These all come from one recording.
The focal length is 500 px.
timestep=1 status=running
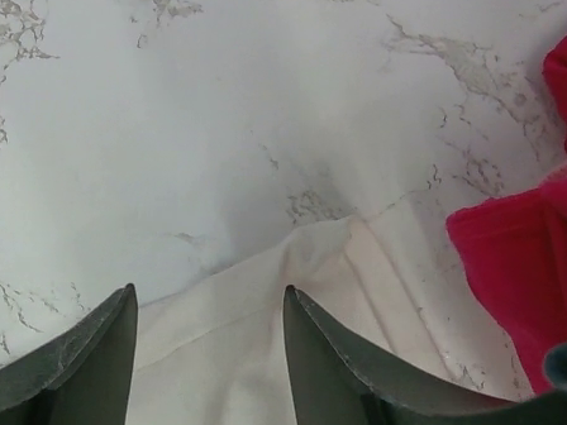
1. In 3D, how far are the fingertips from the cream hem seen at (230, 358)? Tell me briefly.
About 0.071 m.
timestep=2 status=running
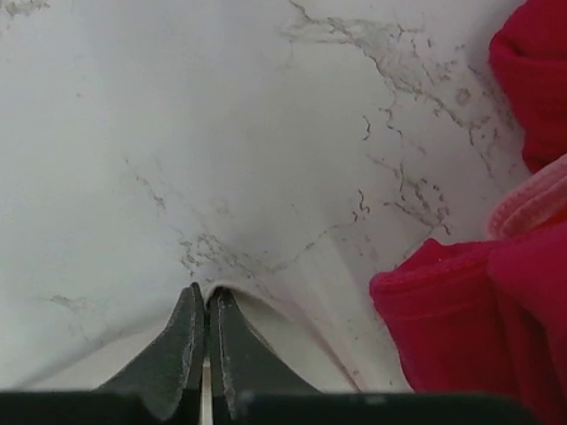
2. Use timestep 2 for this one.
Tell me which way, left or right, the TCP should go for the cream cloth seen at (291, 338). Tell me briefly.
The answer is right.
